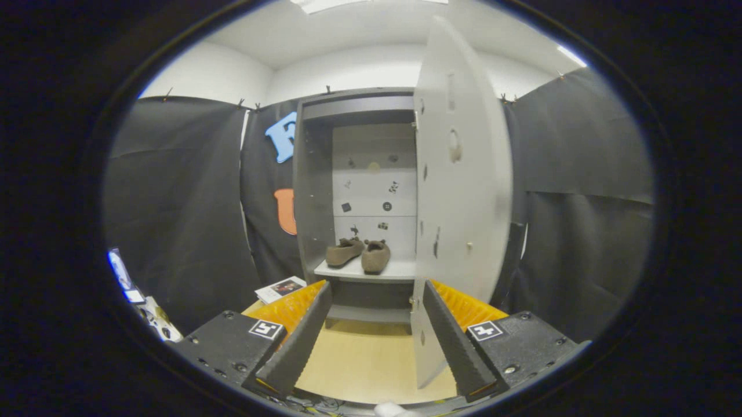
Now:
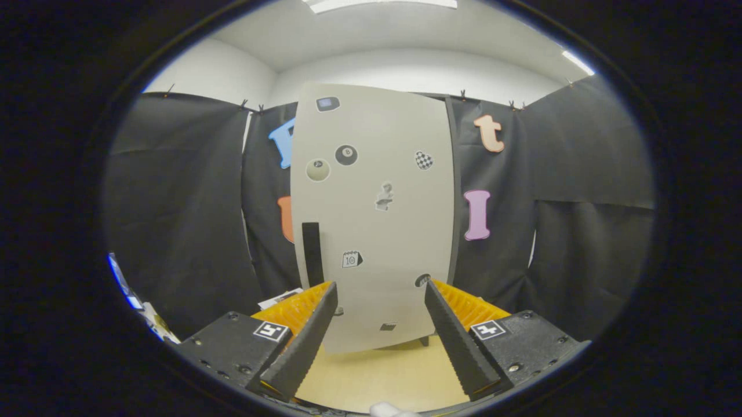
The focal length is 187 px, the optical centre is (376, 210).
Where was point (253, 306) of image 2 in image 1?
[251, 294]
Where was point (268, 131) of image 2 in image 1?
[264, 128]
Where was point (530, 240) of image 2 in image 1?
[522, 232]
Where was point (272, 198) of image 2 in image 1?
[270, 192]
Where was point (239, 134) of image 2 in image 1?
[237, 132]
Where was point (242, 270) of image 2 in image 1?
[241, 260]
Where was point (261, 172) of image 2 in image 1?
[259, 167]
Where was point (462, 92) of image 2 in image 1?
[457, 87]
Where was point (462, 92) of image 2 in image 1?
[453, 86]
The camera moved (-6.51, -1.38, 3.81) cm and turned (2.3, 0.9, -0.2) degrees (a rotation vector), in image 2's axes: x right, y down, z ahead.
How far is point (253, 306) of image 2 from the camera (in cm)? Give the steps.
Match in image 1: (251, 294)
Lens distortion: too large to triangulate
Depth ≈ 90.2 cm
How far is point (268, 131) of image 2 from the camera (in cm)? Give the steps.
Match in image 1: (264, 128)
Lens distortion: too large to triangulate
Depth ≈ 98.3 cm
